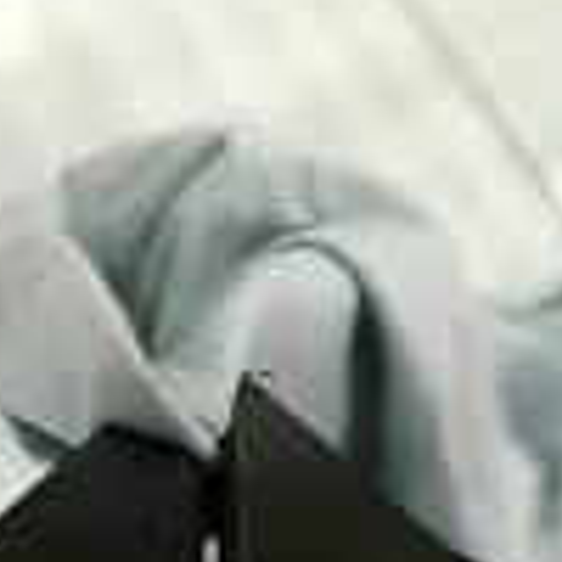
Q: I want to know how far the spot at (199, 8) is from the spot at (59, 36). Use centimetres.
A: approximately 10.8cm
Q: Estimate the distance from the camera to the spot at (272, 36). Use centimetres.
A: approximately 83.1cm
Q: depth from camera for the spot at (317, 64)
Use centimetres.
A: approximately 84.4cm
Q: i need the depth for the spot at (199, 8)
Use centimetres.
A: approximately 80.2cm
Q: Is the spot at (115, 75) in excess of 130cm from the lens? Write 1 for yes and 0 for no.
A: 0
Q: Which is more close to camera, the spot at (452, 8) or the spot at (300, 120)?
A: the spot at (300, 120)
